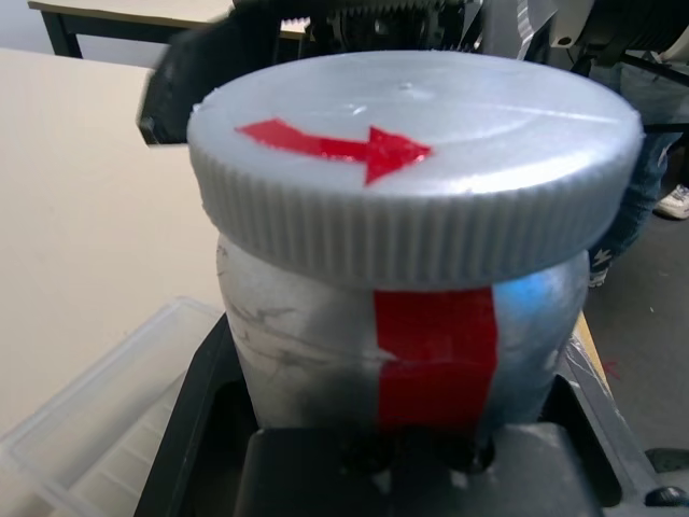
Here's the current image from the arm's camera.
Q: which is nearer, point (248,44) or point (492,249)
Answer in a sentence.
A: It's point (492,249).
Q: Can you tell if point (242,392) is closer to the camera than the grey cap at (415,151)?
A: No
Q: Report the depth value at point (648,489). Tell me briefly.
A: Approximately 2.5 inches.
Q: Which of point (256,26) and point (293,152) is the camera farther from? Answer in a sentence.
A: Point (256,26), it's more distant.
